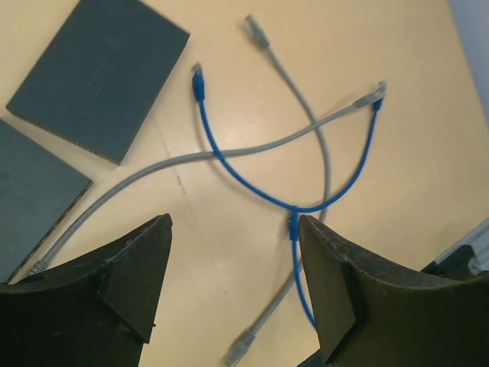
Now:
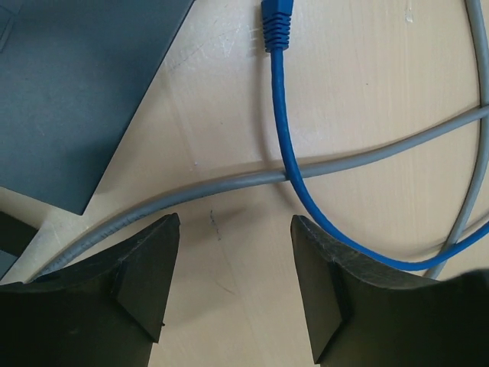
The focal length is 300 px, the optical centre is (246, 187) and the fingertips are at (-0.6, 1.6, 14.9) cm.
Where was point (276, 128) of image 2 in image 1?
[207, 135]
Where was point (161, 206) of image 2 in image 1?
[150, 171]
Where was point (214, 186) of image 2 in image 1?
[178, 160]
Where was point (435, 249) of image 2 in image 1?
[320, 200]
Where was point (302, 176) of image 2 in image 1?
[225, 158]
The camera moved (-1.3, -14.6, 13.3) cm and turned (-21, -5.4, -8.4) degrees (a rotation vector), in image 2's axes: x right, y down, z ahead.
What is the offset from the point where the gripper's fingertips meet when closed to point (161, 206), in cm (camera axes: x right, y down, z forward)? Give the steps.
Same point in image 1: (150, 171)
Lens distortion: small
With the camera's turn undone = (150, 171) rotated by (21, 5.4, 8.4) degrees = (185, 42)
Parallax in y = 42 - 206 = -164 px
Pixels from centre = 42 - 187 = -145 px
Depth = (focal length * move down - pixels from centre * move ahead) / parallax = (300 * (-14.6) - (-145) * 13.3) / (-164) = (-4380 - (-1928.5)) / (-164) = -2451.5 / (-164) = 14.9 cm
Right of the camera = (x - centre x) * depth / focal length = (161 - 246) * 14.9 / 300 = -4.2 cm
Down from the camera = (y - centre y) * depth / focal length = (206 - 187) * 14.9 / 300 = 0.9 cm
Offset = (right, down, depth) - fingertips = (-4.2, 0.9, 14.9) - (-0.6, 1.6, 14.9) = (-3.6, -0.7, 0.0) cm
Between the fingers? maybe
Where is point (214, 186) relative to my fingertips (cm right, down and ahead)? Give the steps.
Same point in image 1: (178, 160)
Lens distortion: small
With the camera's turn undone = (178, 160) rotated by (21, 5.4, 8.4) degrees = (215, 33)
Parallax in y = 33 - 186 = -153 px
Pixels from centre = 33 - 187 = -154 px
Depth = (focal length * move down - pixels from centre * move ahead) / parallax = (300 * (-14.6) - (-154) * 13.3) / (-153) = (-4380 - (-2048.2)) / (-153) = -2331.8 / (-153) = 15.2 cm
Right of the camera = (x - centre x) * depth / focal length = (214 - 246) * 15.2 / 300 = -1.6 cm
Down from the camera = (y - centre y) * depth / focal length = (186 - 187) * 15.2 / 300 = -0.1 cm
Offset = (right, down, depth) - fingertips = (-1.6, -0.1, 15.2) - (-0.6, 1.6, 14.9) = (-1.0, -1.7, 0.3) cm
Between the fingers? maybe
